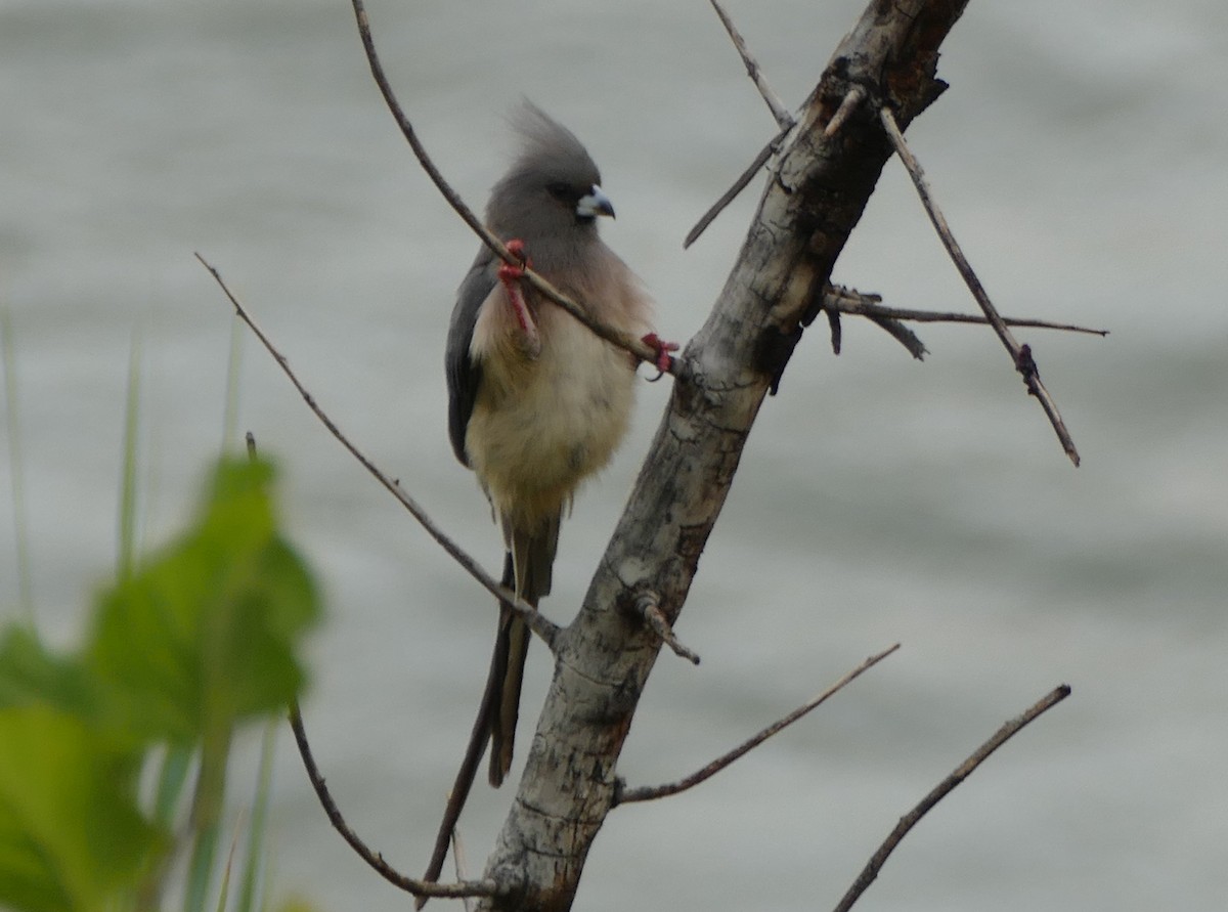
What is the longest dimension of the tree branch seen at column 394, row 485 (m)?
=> Around 0.266 meters
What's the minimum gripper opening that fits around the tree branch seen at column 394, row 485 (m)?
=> Around 0.007 meters
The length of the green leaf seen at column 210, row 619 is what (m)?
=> Around 0.085 meters
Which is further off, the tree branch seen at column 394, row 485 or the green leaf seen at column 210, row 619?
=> The tree branch
